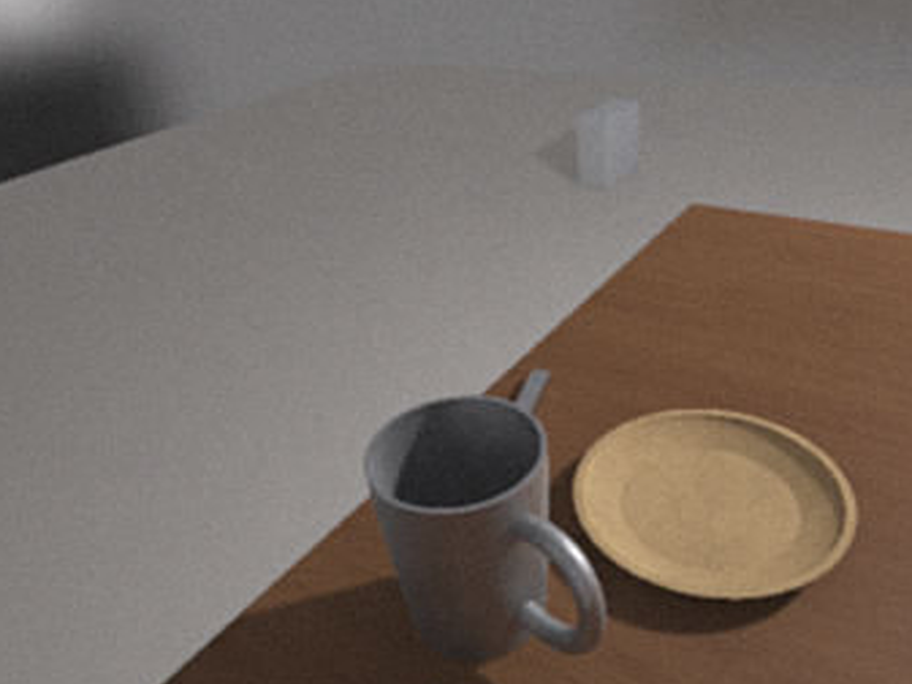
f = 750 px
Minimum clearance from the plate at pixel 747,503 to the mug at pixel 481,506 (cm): 2.7 cm
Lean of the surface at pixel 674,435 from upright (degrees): 66°
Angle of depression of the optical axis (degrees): 30°
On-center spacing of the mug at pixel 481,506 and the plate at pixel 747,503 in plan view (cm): 12.3 cm
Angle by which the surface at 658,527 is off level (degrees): 0°
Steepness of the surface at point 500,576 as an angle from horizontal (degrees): 87°
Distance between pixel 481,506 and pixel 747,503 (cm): 17.0 cm
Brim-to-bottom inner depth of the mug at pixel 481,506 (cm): 8.7 cm
